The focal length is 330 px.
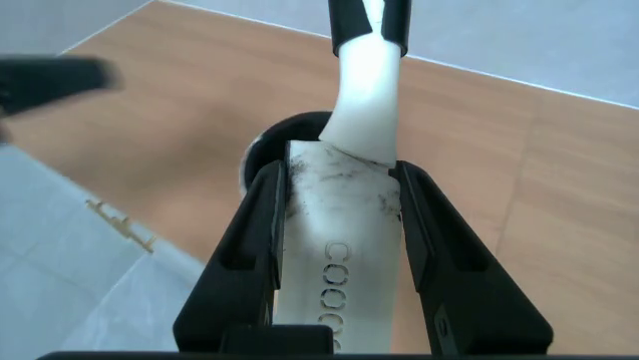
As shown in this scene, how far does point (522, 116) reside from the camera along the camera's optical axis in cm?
60.5

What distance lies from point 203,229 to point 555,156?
0.58m

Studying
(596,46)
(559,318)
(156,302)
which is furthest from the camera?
(156,302)

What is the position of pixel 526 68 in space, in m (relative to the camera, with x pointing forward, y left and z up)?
(0.627, -0.396, 0.213)

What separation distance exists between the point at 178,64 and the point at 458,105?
67.0cm

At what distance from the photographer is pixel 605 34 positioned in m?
0.53

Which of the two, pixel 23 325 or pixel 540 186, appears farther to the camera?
pixel 23 325

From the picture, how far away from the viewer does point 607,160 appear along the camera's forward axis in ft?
1.73

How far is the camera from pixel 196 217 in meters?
0.53

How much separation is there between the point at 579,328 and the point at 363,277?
1.320 ft

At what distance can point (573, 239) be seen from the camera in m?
0.45

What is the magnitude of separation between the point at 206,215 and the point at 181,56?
20.59 inches

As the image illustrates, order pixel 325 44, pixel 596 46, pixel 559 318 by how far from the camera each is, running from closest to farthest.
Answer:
pixel 559 318, pixel 596 46, pixel 325 44

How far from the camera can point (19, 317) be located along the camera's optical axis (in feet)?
3.30

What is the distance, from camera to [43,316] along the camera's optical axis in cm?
106.8

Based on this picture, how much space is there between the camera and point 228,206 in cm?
53.3

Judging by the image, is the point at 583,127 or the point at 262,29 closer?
the point at 583,127

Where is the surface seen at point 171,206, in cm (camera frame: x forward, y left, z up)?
(54.5, 24.8, -4.4)

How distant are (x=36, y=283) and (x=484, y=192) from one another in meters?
1.28

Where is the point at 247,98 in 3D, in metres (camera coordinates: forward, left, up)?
(0.706, 0.156, 0.175)

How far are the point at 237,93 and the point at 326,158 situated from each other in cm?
62.3

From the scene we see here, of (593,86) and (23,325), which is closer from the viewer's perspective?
(593,86)

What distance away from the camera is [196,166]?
0.59 m
